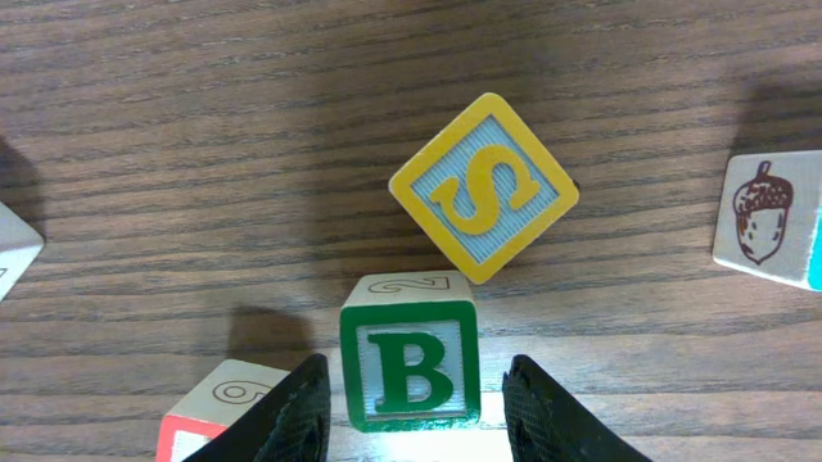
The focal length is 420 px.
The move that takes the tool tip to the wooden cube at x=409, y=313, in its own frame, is 0.0 cm left, 1.7 cm up and 0.2 cm forward.
